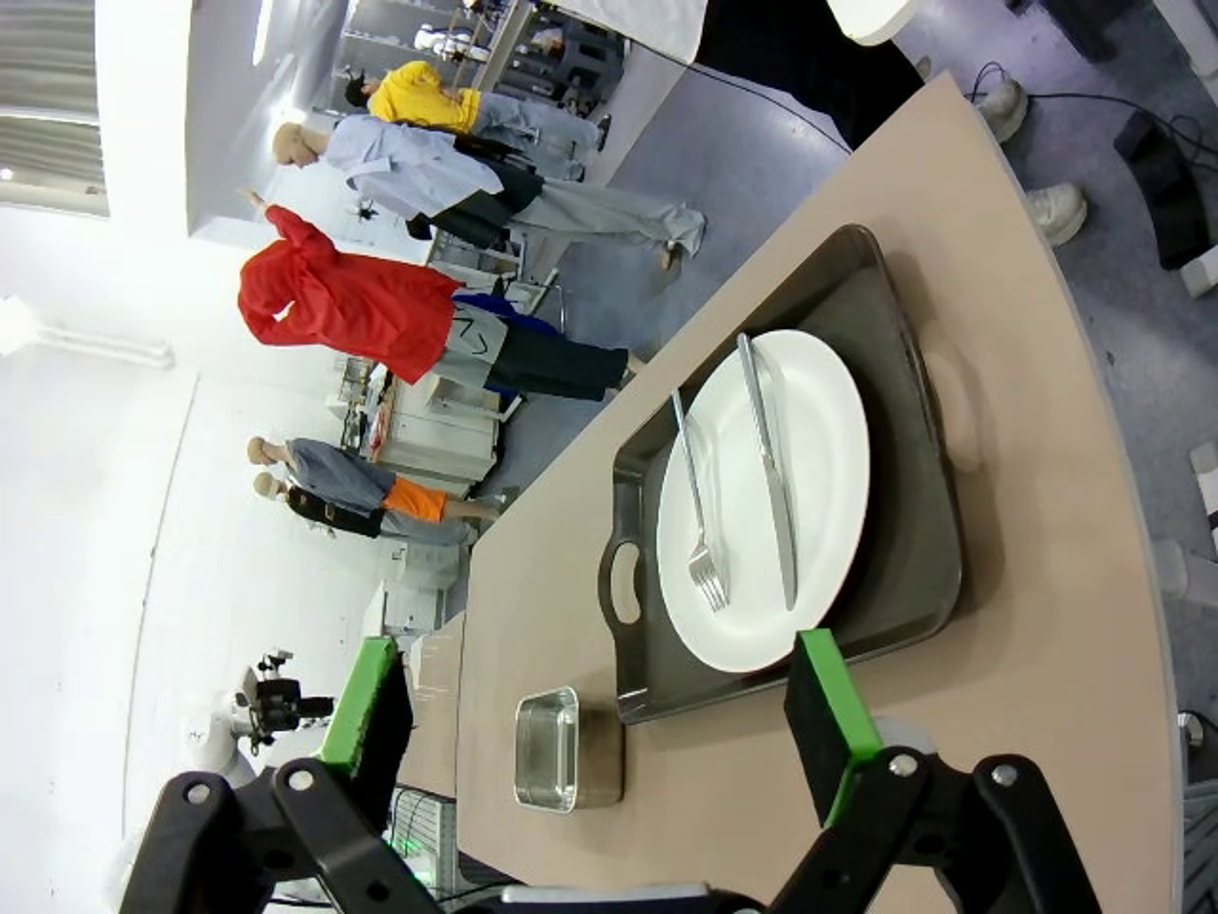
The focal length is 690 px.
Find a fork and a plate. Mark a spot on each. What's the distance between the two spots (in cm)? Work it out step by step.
Fork: pixel (705, 572), depth ~ 54.4 cm
Plate: pixel (813, 408), depth ~ 46.7 cm
Offset in the image plane ~ 14.1 cm
Depth offset = 54.4 - 46.7 = 7.7 cm
Straight-line distance = sqrt(offset in the image plane**2 + depth offset**2) = sqrt(14.1**2 + 7.7**2) = 16.1 cm
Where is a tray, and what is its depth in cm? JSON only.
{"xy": [899, 598], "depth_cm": 37.9}
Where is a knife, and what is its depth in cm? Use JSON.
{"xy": [781, 509], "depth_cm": 47.7}
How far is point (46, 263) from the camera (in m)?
3.653
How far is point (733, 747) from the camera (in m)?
0.496
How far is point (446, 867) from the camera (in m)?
1.843
